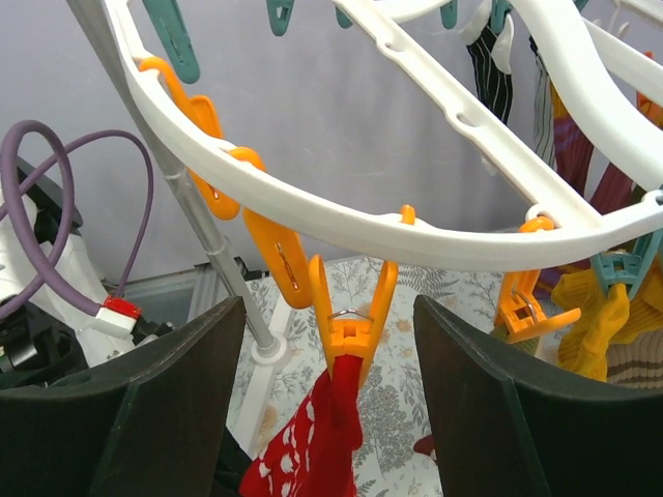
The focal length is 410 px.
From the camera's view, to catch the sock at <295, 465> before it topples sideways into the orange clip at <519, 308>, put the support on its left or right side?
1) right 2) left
1
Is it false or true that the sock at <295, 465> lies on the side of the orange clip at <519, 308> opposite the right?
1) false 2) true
2
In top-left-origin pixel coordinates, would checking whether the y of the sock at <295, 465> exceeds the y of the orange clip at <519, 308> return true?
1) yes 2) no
1
